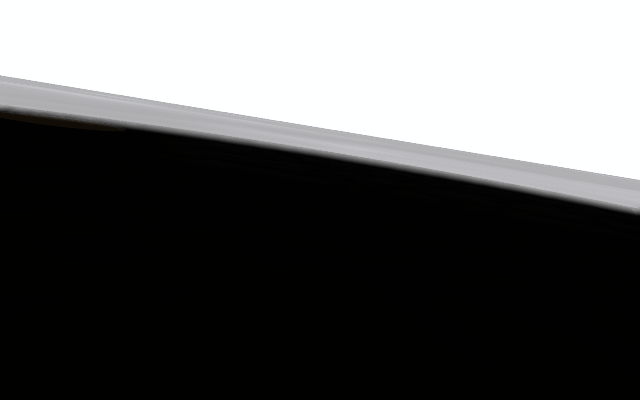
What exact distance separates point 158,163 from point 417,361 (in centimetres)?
58.1

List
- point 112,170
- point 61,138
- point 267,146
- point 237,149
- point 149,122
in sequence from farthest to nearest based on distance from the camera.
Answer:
point 267,146 > point 237,149 > point 61,138 > point 112,170 > point 149,122

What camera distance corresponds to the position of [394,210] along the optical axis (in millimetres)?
579

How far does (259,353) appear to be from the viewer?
174 millimetres

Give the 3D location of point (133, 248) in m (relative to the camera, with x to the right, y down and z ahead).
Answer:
(-0.128, 0.033, 0.271)

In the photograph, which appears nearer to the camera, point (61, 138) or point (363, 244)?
point (363, 244)

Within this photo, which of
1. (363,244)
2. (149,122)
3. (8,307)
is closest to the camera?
(149,122)

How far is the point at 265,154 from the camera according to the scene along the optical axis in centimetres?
113.8

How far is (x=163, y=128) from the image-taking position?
153.4 centimetres

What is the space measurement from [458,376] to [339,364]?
5.6cm

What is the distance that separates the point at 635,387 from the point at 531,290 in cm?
12.5

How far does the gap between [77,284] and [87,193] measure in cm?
21.9

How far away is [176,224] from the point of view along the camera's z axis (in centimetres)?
34.1

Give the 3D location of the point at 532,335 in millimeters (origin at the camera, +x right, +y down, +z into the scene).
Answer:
(128, 81, 237)

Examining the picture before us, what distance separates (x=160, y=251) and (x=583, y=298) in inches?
13.03

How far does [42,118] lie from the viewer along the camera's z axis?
1.124 meters

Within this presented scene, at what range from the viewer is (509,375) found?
7.45 inches

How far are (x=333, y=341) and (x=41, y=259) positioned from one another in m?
0.177

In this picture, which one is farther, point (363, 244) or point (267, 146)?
point (267, 146)

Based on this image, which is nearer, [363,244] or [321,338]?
[321,338]

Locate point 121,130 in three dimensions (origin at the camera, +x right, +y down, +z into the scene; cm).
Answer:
(-57.9, -20.3, 115.3)

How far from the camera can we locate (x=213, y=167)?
714mm

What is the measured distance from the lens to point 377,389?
0.534 ft
